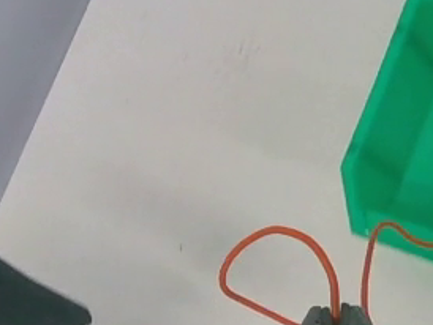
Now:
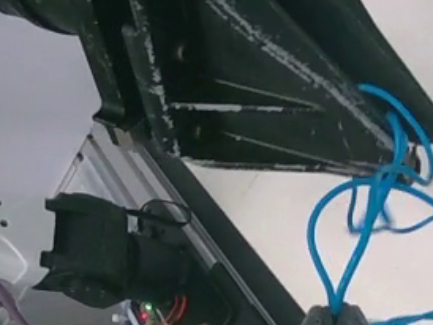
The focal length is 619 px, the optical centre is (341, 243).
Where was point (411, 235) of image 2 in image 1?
out of view
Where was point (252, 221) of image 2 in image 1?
out of view
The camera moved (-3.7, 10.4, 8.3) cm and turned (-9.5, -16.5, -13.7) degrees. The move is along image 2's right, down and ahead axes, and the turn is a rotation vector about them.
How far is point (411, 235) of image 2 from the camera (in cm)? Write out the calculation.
Match in image 1: out of view, so can't triangulate
Depth by eye ≈ 46.0 cm
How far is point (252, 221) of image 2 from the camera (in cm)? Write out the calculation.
Match in image 1: out of view, so can't triangulate
Depth by eye ≈ 57.5 cm
